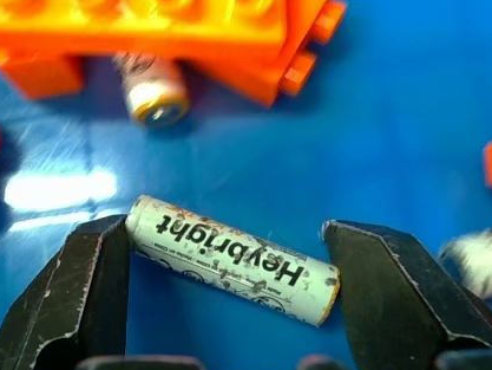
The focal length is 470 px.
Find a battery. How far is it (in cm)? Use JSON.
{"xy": [233, 260], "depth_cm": 10.0}
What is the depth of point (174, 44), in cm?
9.2
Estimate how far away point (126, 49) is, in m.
0.094
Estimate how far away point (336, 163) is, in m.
0.116
